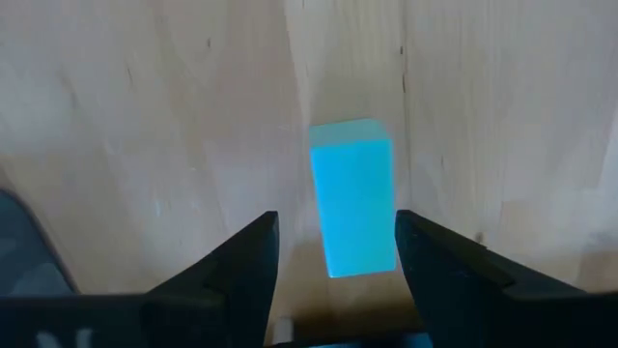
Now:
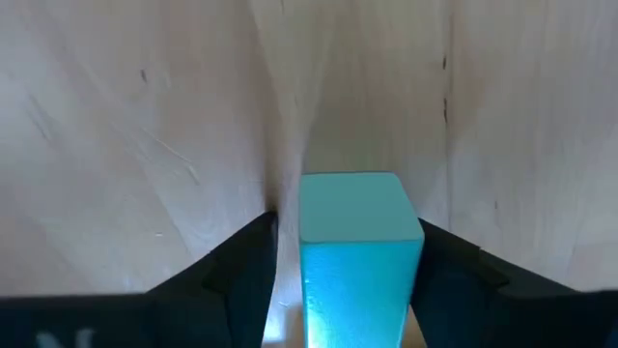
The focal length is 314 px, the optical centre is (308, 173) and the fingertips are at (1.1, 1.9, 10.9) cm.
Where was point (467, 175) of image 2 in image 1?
[420, 132]
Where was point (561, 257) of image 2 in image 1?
[493, 210]
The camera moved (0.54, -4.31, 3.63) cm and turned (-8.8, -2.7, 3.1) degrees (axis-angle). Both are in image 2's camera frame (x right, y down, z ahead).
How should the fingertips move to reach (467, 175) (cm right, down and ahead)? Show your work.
Match in image 1: (420, 132)
Lens distortion: small
Corrected for the turn = (420, 132) rotated by (8.8, 2.7, -3.1) degrees = (437, 73)
Shift in y = 73 - 175 = -102 px
Pixels from centre = 73 - 173 = -100 px
Depth = (focal length × move down - pixels from centre × move ahead) / shift = (314 × (-4.31) - (-100) × 3.63) / (-102) = (-1353.34 - (-363)) / (-102) = -990.34 / (-102) = 9.7 cm
Right of the camera = (x - centre x) × depth / focal length = (467 - 308) × 9.7 / 314 = 4.9 cm
Down from the camera = (y - centre y) × depth / focal length = (175 - 173) × 9.7 / 314 = 0.1 cm
Offset = (right, down, depth) - fingertips = (4.9, 0.1, 9.7) - (1.1, 1.9, 10.9) = (3.8, -1.8, -1.2) cm
Between the fingers? no
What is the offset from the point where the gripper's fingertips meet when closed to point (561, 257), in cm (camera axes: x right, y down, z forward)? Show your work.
Match in image 1: (493, 210)
Lens distortion: small
Corrected for the turn = (493, 210) rotated by (8.8, 2.7, -3.1) degrees = (513, 151)
Shift in y = 151 - 257 = -106 px
Pixels from centre = 151 - 173 = -22 px
Depth = (focal length × move down - pixels from centre × move ahead) / shift = (314 × (-4.31) - (-22) × 3.63) / (-106) = (-1353.34 - (-79.86)) / (-106) = -1273.48 / (-106) = 12.0 cm
Right of the camera ≈ 9.8 cm
Down from the camera ≈ 3.3 cm
Offset = (right, down, depth) - fingertips = (9.8, 3.3, 12.0) - (1.1, 1.9, 10.9) = (8.7, 1.4, 1.1) cm
Between the fingers? no
